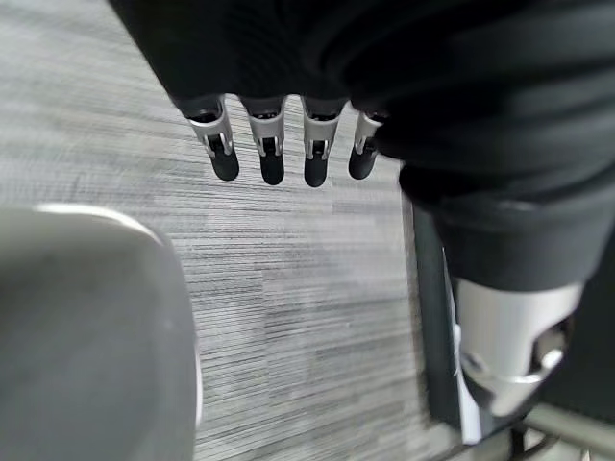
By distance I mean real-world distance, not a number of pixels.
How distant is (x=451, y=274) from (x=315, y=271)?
0.66m

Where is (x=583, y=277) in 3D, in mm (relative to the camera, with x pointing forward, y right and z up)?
(62, 56, -6)

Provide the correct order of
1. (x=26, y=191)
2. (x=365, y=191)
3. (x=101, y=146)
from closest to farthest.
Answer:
1. (x=26, y=191)
2. (x=101, y=146)
3. (x=365, y=191)

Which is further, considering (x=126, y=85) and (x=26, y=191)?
(x=126, y=85)

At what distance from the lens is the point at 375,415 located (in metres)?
0.79

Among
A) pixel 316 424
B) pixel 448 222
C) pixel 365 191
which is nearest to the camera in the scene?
pixel 448 222

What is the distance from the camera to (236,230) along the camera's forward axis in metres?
0.65

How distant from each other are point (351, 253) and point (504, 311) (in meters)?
0.72

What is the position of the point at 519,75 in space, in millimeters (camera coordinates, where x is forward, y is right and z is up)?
(45, 31, 26)

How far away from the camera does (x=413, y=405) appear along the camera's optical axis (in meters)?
0.85

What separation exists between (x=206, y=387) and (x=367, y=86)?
66.5cm

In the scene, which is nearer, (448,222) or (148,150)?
(448,222)

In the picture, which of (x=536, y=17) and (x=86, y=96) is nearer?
(x=536, y=17)

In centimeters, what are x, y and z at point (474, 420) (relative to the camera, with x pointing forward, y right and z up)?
(71.6, 38.4, -41.7)

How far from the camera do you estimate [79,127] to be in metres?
0.53

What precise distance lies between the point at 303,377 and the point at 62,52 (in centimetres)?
79.4

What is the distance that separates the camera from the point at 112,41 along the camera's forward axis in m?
0.57

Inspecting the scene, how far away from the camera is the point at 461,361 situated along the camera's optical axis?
0.08 meters

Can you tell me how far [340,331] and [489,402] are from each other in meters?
0.69

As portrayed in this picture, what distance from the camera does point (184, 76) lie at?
8.0cm

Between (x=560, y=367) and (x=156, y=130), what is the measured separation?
1108 mm

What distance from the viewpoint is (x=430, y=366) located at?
0.83m

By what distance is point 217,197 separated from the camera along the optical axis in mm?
638
